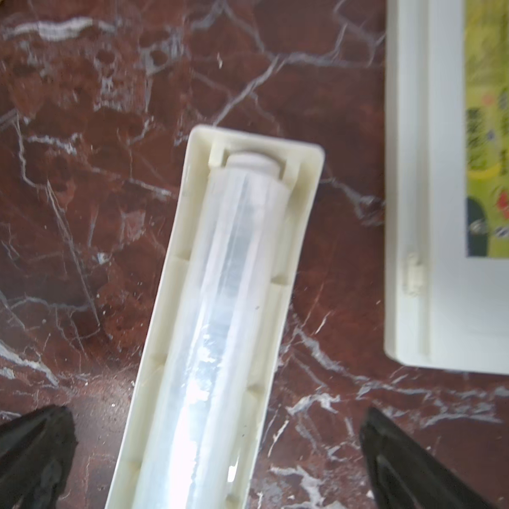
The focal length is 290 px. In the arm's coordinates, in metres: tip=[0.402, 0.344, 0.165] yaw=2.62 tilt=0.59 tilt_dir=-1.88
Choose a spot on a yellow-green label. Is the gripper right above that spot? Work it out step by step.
Yellow-green label: at (485, 177)
Where the gripper would land: (241, 359)
Error right in the image ≈ 0.171 m
Error up in the image ≈ 0.117 m
Image right, in the arm's axes = (cos(yaw), sin(yaw)) = (cos(2.62), sin(2.62)) = (-0.867, 0.498)
Image up, in the arm's axes = (-sin(yaw), cos(yaw)) = (-0.498, -0.867)
Move = error right * image right + error up * image up = 0.171 * (-0.867, 0.498) + 0.117 * (-0.498, -0.867) = (-0.207, -0.016) m
Target = tip + move = (0.402, 0.344) + (-0.207, -0.016) = (0.195, 0.328) m
Length of the move = sqrt((-0.207)^2 + (-0.016)^2) = 0.208 m
Lined up (within 0.02 m)? 0.208 >= 0.02, so no
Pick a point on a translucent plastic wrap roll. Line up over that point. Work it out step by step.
Translucent plastic wrap roll: at (226, 283)
Where the gripper would land: (241, 359)
Error right in the image ≈ -0.009 m
Error up in the image ≈ 0.044 m
Image right, in the arm's axes = (cos(yaw), sin(yaw)) = (cos(2.62), sin(2.62)) = (-0.867, 0.498)
Image up, in the arm's axes = (-sin(yaw), cos(yaw)) = (-0.498, -0.867)
Move = error right * image right + error up * image up = -0.009 * (-0.867, 0.498) + 0.044 * (-0.498, -0.867) = (-0.014, -0.043) m
Target = tip + move = (0.402, 0.344) + (-0.014, -0.043) = (0.388, 0.301) m
Length of the move = sqrt((-0.014)^2 + (-0.043)^2) = 0.045 m
Lined up before moving (within 0.02 m)? 0.045 >= 0.02, so no
